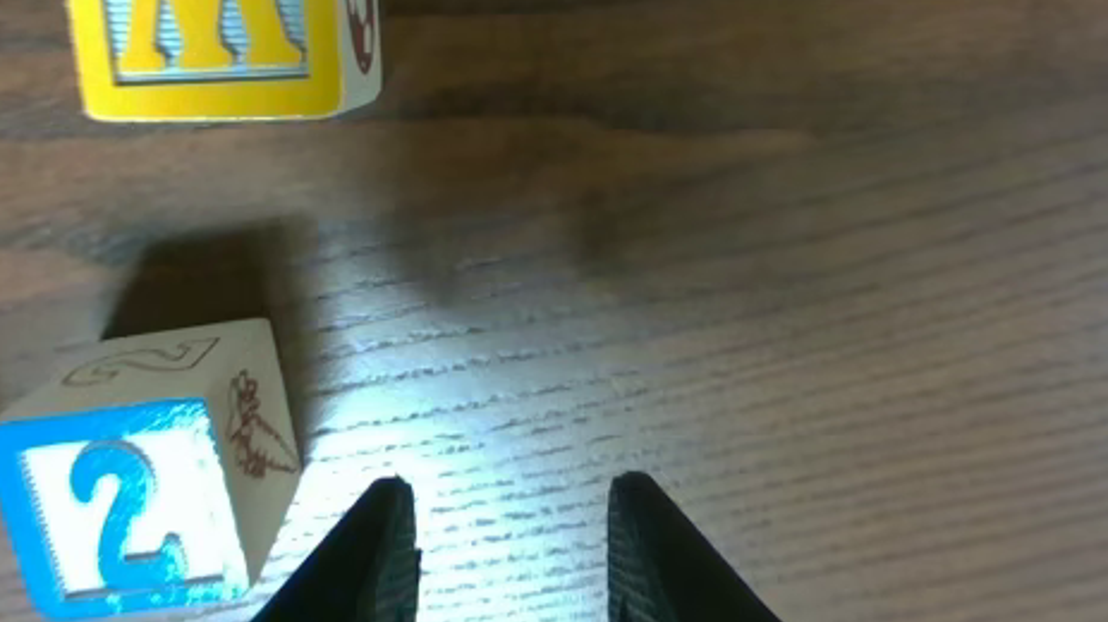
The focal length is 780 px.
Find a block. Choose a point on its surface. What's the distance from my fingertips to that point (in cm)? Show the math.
Where the fingertips would meet: pixel (501, 535), depth ≈ 9.5 cm
Block: pixel (144, 467), depth ≈ 9.9 cm
Ahead = object depth − fingertip depth = 9.9 − 9.5 = 0.4 cm
Right of the fingertips ≈ -4.6 cm
Down from the fingertips ≈ -0.7 cm
Straight-line distance = √(ahead² + right² + down²) = √(0.4² + (-4.6)² + (-0.7)²) = 4.7 cm
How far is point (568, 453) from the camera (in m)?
0.132
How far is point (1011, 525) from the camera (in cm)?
13.6
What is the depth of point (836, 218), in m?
0.123
